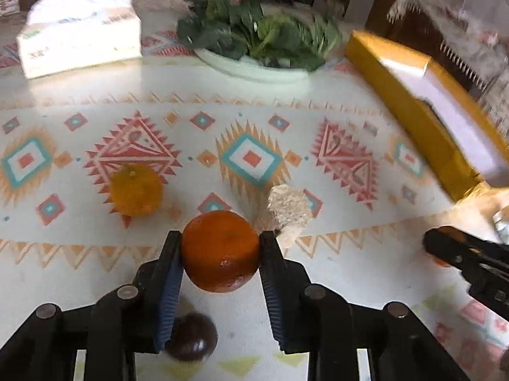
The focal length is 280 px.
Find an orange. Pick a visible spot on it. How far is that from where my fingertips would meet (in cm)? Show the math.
Where the fingertips would meet: pixel (221, 239), depth ≈ 13.1 cm
Orange: pixel (221, 248), depth ≈ 10.3 cm
Forward = object depth − fingertip depth = 10.3 − 13.1 = -2.8 cm
Right of the fingertips ≈ 0.0 cm
Down from the fingertips ≈ -0.4 cm
Straight-line distance = √(forward² + right² + down²) = √((-2.8)² + 0.0² + (-0.4)²) = 2.8 cm
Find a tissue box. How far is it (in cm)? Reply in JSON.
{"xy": [50, 48], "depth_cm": 23.5}
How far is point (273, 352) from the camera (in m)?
0.128
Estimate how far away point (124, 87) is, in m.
0.261
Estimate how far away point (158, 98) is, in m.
0.256
